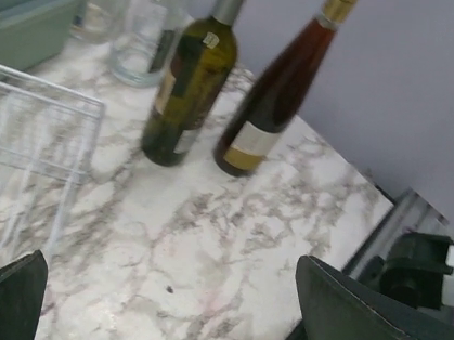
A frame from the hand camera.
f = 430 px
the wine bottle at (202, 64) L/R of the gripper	Right.
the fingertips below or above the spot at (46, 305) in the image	Above.
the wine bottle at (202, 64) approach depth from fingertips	0.35 m.
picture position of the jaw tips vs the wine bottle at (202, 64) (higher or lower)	Lower.
